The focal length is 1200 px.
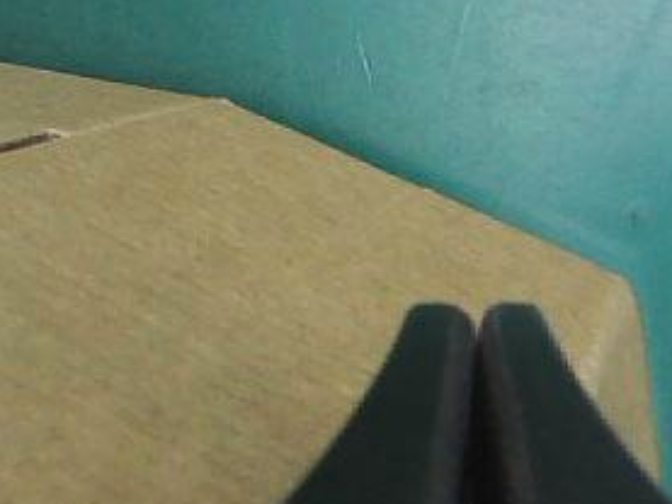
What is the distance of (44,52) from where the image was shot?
0.312m

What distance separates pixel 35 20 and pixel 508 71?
0.403ft

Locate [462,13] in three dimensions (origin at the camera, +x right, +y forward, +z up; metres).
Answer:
(0.029, 0.278, 0.056)

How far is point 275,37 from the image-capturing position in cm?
29.3

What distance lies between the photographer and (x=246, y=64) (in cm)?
29.6

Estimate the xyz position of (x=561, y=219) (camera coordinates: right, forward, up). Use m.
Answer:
(0.052, 0.277, 0.007)

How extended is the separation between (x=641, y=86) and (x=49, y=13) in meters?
0.151

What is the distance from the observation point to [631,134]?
0.270m

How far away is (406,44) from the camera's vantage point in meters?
0.283

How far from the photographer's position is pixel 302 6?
0.290 m

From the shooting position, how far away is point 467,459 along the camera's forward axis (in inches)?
3.97

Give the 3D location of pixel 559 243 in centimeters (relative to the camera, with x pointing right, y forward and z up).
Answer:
(5.2, 27.8, 0.2)

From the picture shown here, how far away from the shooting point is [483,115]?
28.0 cm

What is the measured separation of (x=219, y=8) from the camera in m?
0.296
